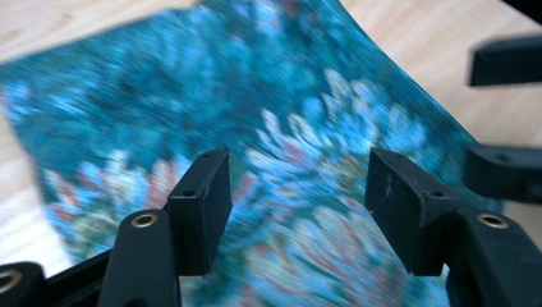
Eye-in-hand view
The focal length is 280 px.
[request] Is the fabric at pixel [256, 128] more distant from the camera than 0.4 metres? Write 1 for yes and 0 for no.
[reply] 0
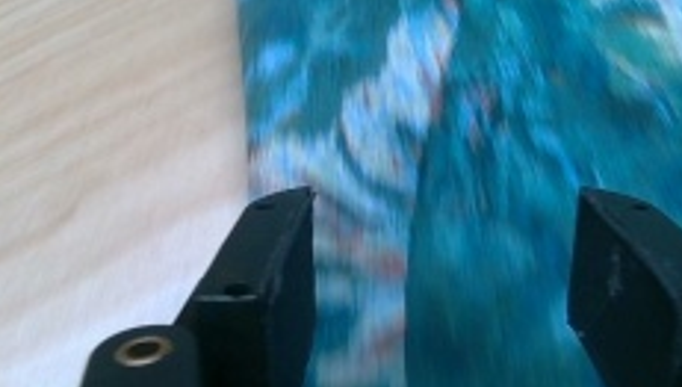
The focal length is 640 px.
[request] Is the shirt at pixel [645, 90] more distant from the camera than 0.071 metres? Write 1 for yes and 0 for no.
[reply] 1
